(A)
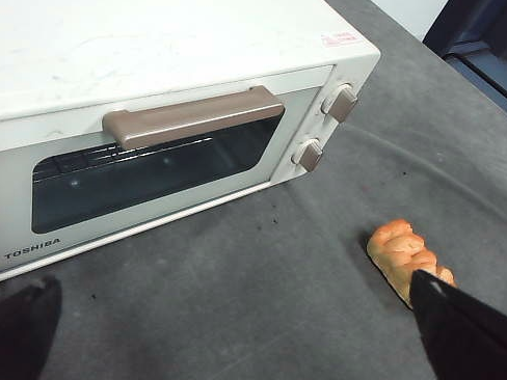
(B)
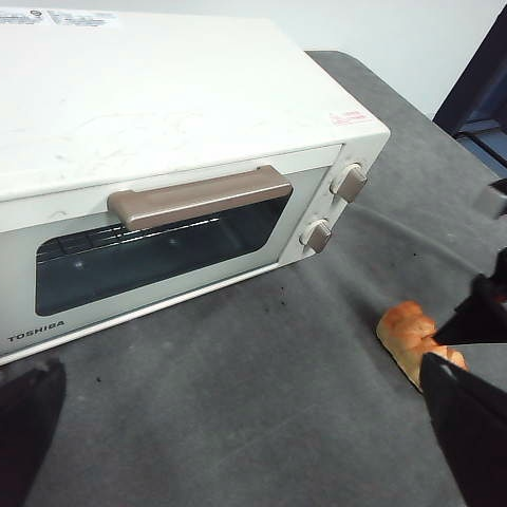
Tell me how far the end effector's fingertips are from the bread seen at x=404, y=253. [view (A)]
42.3 cm
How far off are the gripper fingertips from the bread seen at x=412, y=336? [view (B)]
41.4 cm
